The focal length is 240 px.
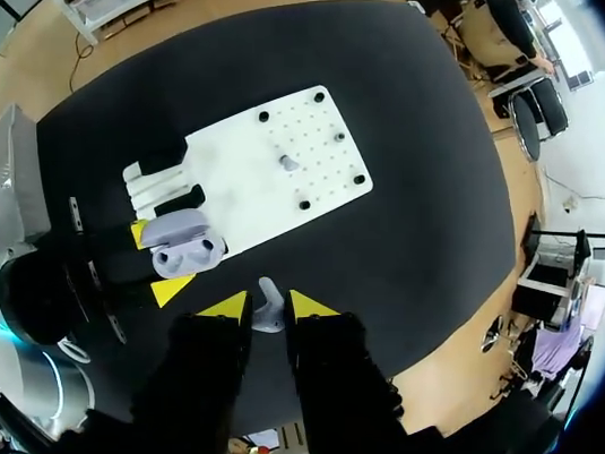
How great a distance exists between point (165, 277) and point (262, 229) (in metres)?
0.151

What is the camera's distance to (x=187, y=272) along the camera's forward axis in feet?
0.466

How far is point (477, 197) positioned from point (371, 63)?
0.307 m

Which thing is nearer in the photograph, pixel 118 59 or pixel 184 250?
pixel 184 250

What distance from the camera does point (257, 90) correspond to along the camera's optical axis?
27.5 cm

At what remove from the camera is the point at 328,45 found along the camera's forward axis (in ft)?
0.952

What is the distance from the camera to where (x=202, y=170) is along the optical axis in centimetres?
26.2

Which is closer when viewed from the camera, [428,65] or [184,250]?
[184,250]

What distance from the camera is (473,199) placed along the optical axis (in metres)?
0.361

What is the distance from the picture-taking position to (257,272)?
0.290m

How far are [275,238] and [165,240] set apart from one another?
167 mm

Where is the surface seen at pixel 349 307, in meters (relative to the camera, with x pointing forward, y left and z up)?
(0.320, -0.068, -0.113)

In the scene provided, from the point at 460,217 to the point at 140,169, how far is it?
1.593 feet

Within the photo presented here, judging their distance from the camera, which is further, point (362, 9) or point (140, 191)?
point (362, 9)

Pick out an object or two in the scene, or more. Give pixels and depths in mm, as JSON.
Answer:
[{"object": "earbud", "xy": [269, 318], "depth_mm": 106}]

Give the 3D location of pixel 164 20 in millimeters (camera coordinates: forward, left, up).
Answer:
(830, 782, 1212)

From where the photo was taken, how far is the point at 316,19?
28.3 cm

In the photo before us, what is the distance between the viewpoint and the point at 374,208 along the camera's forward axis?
1.039 feet
